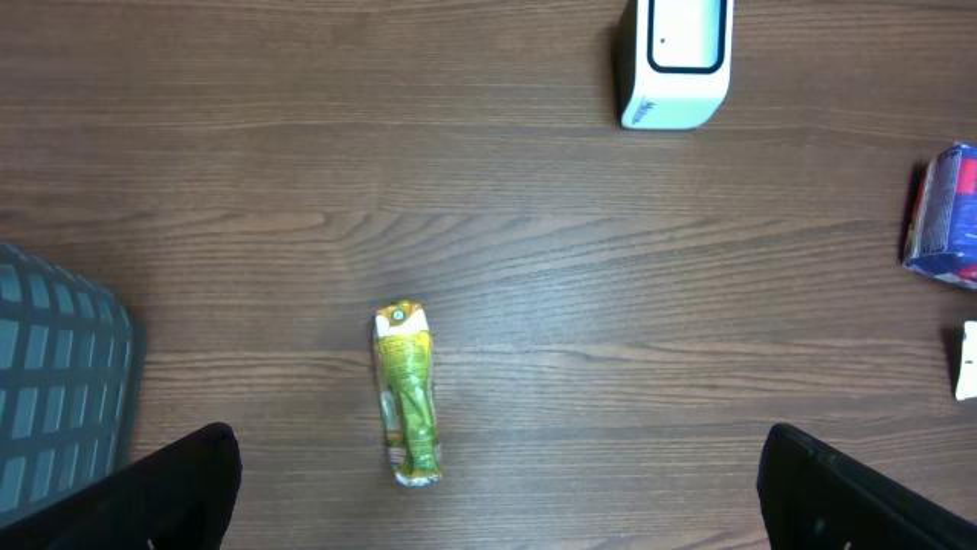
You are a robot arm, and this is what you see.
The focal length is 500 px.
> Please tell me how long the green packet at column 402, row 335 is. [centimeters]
about 13.8 cm
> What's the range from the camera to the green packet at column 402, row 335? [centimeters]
about 37.6 cm
